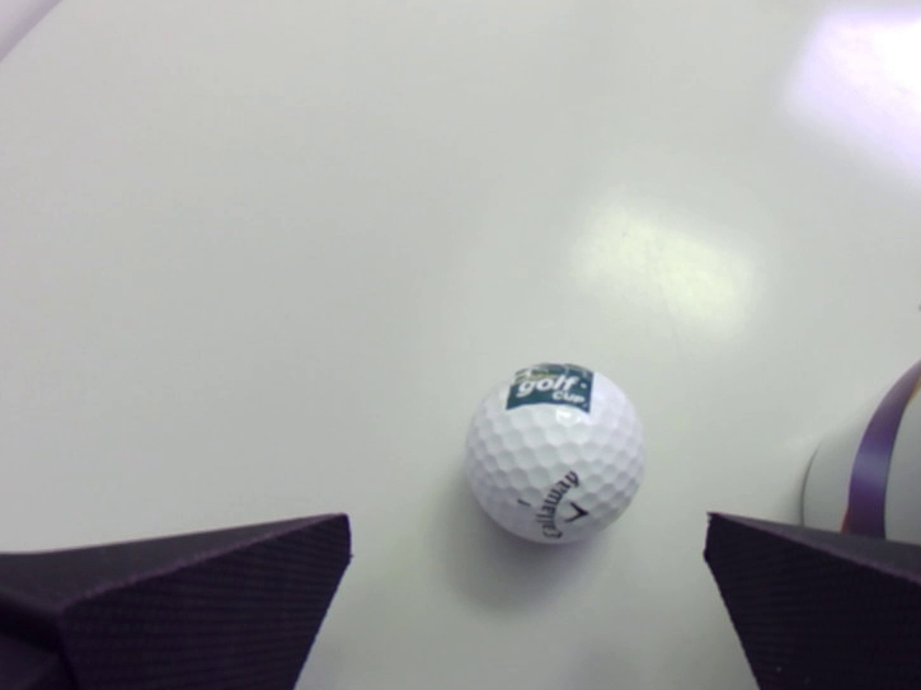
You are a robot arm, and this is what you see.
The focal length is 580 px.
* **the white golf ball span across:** 4.0 centimetres
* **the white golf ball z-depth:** 12.0 centimetres
